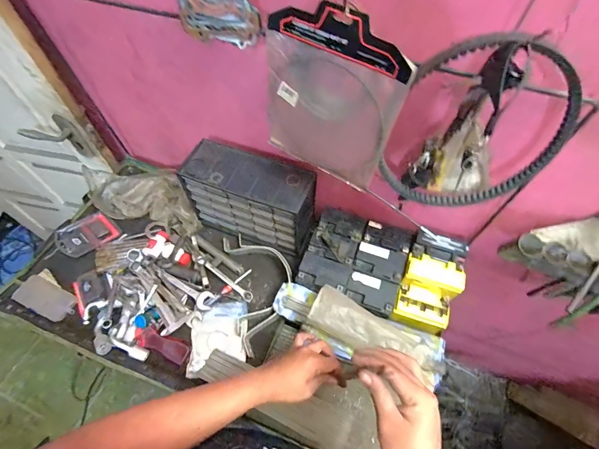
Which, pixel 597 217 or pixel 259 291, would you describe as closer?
pixel 597 217

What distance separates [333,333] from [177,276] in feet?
1.312

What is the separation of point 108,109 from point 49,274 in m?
0.453

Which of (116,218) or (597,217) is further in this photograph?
(116,218)

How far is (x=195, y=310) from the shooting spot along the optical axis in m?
0.735

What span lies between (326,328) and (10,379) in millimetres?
1468

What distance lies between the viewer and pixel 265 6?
490 millimetres

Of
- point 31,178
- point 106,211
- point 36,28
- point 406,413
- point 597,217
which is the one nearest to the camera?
point 406,413

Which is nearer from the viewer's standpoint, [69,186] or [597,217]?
[597,217]

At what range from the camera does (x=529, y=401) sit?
4.165ft

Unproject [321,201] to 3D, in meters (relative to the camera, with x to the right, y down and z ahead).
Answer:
(0.060, -0.061, 0.851)

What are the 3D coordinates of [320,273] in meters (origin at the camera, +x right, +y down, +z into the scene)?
(0.046, 0.106, 0.696)

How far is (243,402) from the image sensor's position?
0.456m

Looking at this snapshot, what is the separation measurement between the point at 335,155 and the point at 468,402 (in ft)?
3.952

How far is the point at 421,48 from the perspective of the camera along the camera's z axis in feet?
1.566

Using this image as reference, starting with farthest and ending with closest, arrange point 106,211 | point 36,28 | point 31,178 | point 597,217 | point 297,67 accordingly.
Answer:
point 31,178 > point 106,211 > point 36,28 > point 597,217 > point 297,67

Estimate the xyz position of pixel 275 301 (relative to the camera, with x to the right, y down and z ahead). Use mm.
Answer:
(-52, 172, 709)

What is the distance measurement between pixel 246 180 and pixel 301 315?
31.8cm

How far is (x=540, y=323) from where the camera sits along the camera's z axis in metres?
0.958

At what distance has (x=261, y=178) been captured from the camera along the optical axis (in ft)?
2.316

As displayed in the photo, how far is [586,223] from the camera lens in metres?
0.573

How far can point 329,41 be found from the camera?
0.419 metres

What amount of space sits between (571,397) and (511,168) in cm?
110.3
